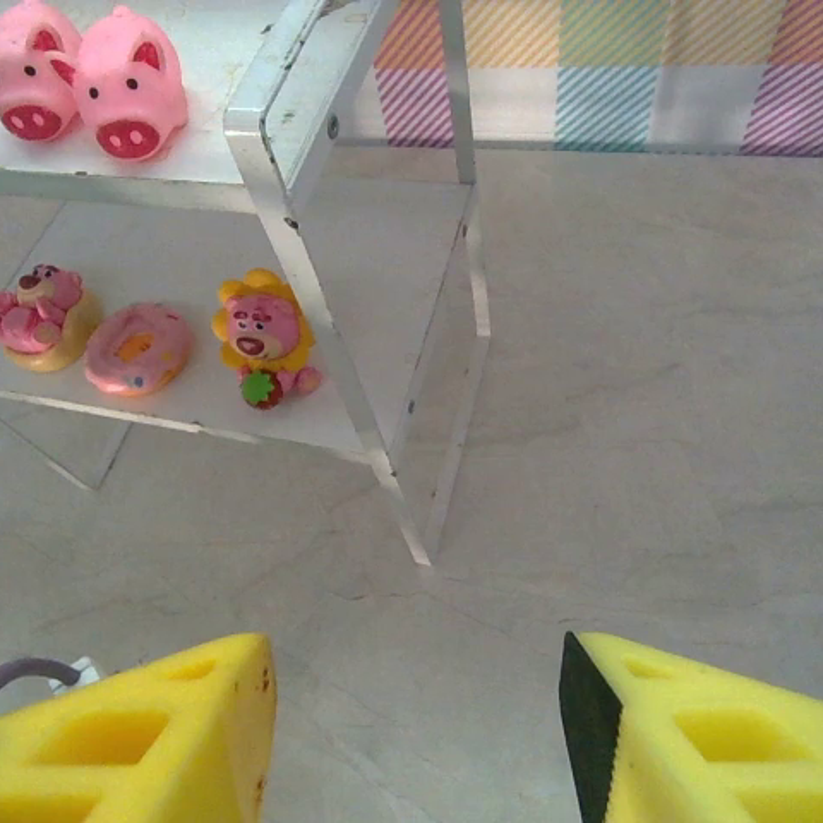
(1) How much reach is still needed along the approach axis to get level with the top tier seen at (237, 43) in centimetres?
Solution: 19.8
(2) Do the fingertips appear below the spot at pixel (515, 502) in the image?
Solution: yes
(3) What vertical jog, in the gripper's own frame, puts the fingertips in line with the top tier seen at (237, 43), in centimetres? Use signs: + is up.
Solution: 8.5
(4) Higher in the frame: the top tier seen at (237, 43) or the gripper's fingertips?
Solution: the top tier seen at (237, 43)
